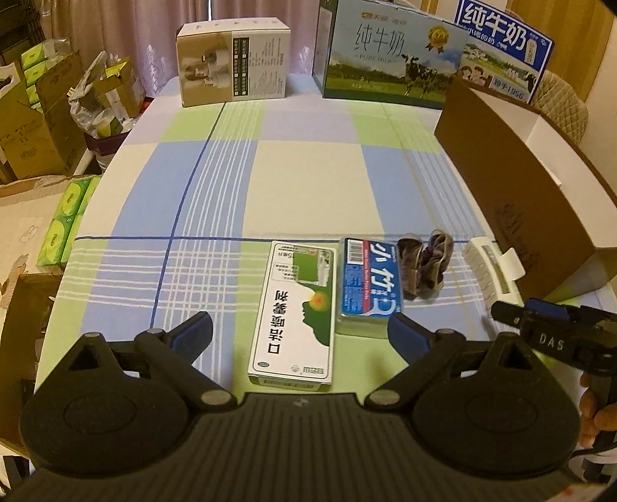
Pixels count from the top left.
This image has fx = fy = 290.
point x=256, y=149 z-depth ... 36.0cm
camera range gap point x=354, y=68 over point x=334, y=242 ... 14.9cm
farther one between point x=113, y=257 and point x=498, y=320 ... point x=113, y=257
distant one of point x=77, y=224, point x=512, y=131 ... point x=77, y=224
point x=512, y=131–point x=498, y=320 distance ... 22.3cm
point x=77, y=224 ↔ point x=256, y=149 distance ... 43.6cm
